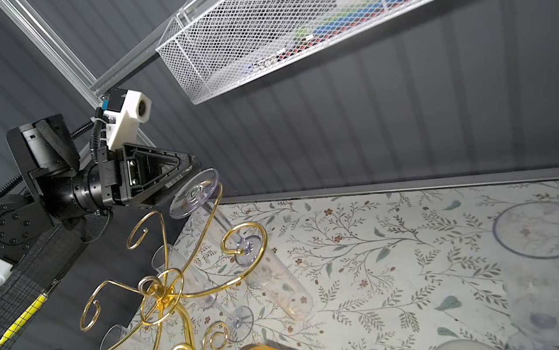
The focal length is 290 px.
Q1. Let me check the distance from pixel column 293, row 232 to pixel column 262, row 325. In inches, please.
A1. approx. 8.2 inches

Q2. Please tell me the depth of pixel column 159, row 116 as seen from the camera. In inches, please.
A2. approx. 31.0 inches

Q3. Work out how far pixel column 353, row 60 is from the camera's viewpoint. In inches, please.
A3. approx. 20.8 inches

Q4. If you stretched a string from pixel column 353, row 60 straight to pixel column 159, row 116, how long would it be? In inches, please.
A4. approx. 20.5 inches

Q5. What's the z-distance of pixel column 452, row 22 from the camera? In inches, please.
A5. approx. 18.1 inches

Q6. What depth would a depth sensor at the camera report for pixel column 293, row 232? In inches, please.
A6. approx. 27.2 inches

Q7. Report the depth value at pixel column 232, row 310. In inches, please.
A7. approx. 24.3 inches

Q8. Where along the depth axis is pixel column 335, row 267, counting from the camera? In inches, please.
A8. approx. 22.9 inches

